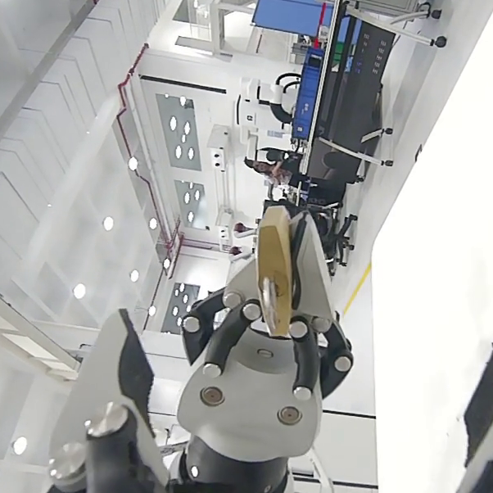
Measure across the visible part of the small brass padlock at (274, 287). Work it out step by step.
Actual span ~ 5.5 cm
Opposite edges: (274, 206), (274, 335)
Span in the image = 335 - 206 = 129 px
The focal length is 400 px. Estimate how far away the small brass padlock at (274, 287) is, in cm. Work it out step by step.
Distance from the camera = focal length * actual span / span in the image = 400 * 5.5 / 129 = 17.1 cm
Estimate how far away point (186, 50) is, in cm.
465.0
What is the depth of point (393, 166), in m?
3.152
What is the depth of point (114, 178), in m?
4.824
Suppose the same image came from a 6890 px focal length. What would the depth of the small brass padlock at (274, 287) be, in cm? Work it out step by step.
Distance from the camera = focal length * actual span / span in the image = 6890 * 5.5 / 129 = 293.8 cm
